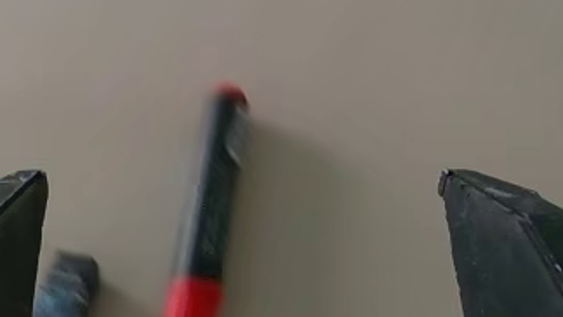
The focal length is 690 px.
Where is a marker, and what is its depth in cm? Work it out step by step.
Position in the image: (193, 296)
Opposite edges: (183, 228), (226, 237)
Size in the image = √((226 − 183)² + (237 − 228)²) = 44 px
Actual size ≈ 1.5 cm
Depth = focal length × actual size / size in the image = 690 × 1.5 / 44 = 23.5 cm
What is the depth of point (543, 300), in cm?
8.7
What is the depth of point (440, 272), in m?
0.241
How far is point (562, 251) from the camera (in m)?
0.089
